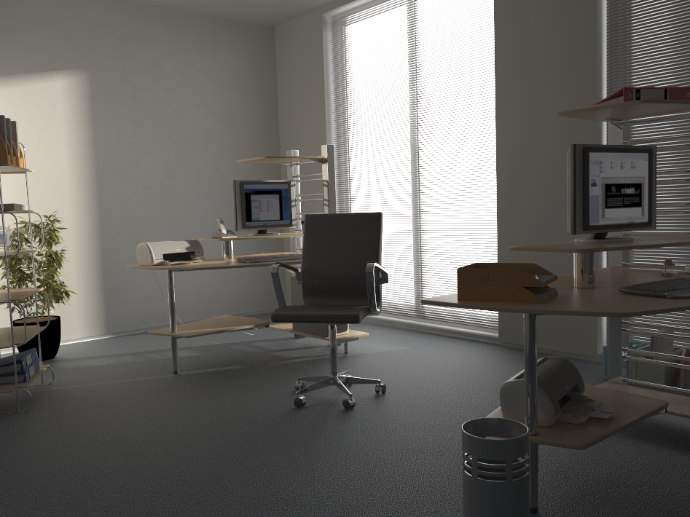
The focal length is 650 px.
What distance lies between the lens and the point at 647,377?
368 cm

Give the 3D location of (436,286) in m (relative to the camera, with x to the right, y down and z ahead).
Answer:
(0.77, 0.24, 5.45)

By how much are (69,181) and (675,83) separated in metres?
4.66

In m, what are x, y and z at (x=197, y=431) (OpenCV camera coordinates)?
(-0.73, 0.86, 3.20)

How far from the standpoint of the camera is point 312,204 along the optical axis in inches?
257

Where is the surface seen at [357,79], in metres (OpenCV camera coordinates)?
(0.12, -1.70, 6.16)

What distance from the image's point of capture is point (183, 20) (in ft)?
20.2

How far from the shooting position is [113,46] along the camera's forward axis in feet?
18.8

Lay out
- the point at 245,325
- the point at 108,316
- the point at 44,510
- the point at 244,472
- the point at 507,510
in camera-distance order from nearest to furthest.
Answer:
the point at 507,510 → the point at 44,510 → the point at 244,472 → the point at 245,325 → the point at 108,316

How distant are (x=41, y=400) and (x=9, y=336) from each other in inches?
16.7

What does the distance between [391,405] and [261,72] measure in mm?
4371

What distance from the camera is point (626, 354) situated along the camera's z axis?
10.8 ft

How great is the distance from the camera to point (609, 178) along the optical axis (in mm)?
2749

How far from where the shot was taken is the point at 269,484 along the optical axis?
2544 mm

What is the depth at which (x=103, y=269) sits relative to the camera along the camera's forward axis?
5.75m

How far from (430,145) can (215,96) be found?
2.34 meters

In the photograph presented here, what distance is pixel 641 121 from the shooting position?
10.2ft

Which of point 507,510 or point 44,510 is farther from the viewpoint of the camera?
point 44,510

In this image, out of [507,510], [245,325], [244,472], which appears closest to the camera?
[507,510]

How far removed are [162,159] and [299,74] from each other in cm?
163

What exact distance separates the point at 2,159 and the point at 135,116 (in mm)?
2300

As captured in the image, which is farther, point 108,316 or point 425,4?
point 108,316

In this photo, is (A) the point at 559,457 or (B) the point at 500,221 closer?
(A) the point at 559,457
